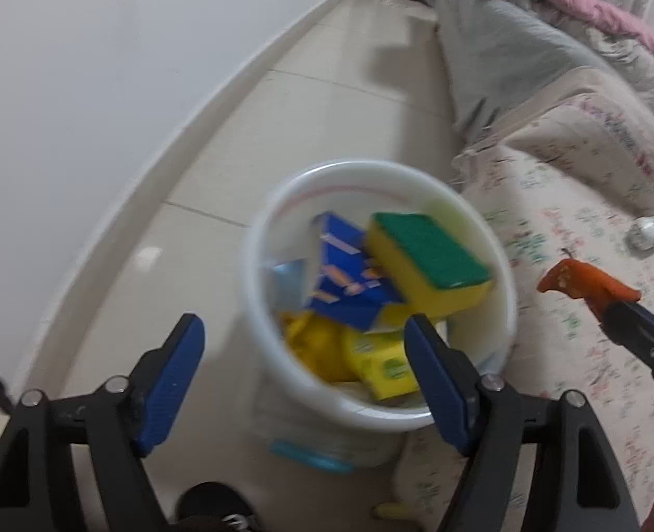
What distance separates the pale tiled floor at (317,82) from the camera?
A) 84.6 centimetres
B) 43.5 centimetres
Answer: A) 84.6 centimetres
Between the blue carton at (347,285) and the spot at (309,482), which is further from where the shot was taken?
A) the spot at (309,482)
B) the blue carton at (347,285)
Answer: A) the spot at (309,482)
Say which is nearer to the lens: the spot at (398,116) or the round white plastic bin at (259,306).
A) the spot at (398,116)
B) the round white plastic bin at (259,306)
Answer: B) the round white plastic bin at (259,306)
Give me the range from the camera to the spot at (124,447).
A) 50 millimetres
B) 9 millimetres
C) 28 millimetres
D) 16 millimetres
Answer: A) 50 millimetres
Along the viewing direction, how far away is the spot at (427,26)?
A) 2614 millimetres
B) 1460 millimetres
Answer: B) 1460 millimetres
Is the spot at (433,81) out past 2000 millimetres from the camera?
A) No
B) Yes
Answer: A) No
